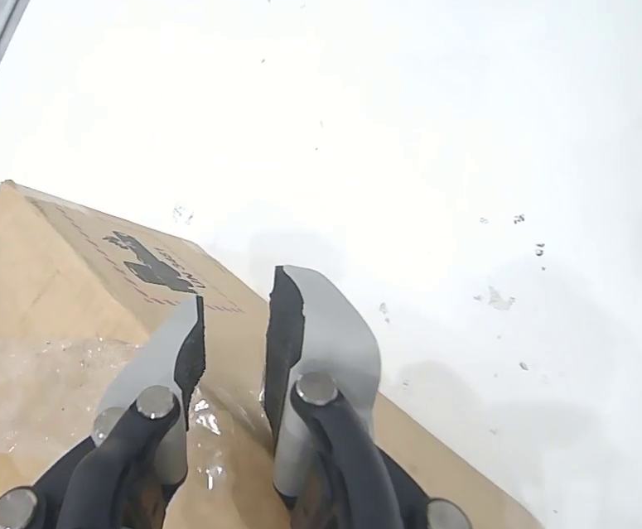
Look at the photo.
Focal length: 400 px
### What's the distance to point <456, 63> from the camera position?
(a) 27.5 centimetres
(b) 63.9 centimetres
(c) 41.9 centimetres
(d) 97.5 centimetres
a

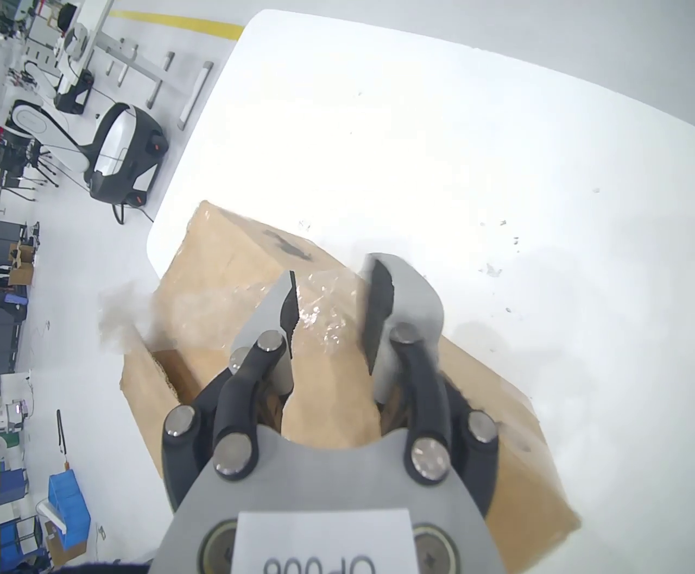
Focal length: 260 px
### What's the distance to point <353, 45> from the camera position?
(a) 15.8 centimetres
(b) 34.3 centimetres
b

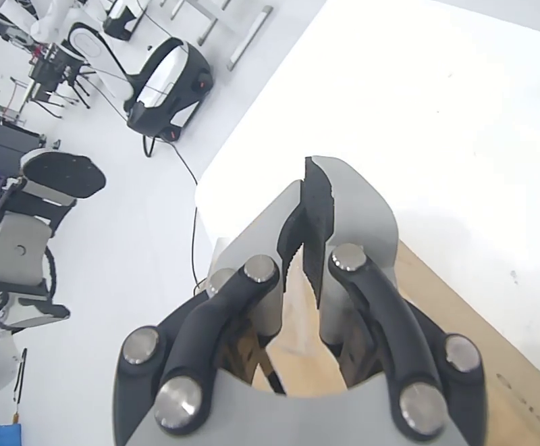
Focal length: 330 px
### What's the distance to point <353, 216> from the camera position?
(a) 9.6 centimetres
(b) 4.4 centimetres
a

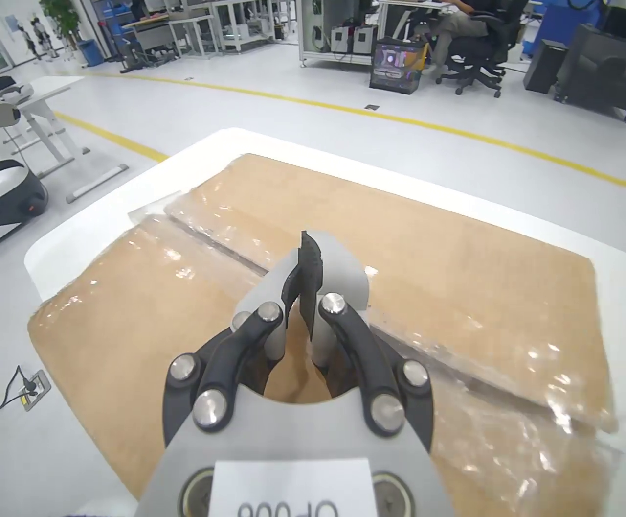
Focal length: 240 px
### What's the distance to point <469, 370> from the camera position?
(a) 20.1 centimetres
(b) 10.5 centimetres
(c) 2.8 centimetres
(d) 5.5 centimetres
b

